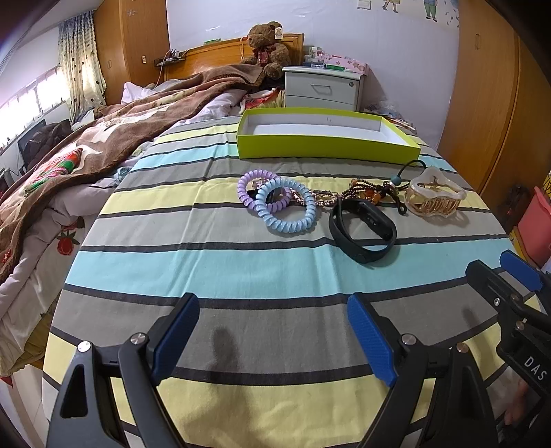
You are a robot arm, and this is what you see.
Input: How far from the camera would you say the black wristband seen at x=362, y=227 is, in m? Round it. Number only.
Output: 0.18
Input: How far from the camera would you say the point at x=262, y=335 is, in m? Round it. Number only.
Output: 0.12
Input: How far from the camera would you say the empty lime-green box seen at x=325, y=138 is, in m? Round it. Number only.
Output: 0.24
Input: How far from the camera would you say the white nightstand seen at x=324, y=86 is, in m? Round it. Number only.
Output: 0.84
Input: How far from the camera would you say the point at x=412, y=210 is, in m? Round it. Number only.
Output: 0.20
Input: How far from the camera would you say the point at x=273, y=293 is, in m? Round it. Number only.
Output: 0.14
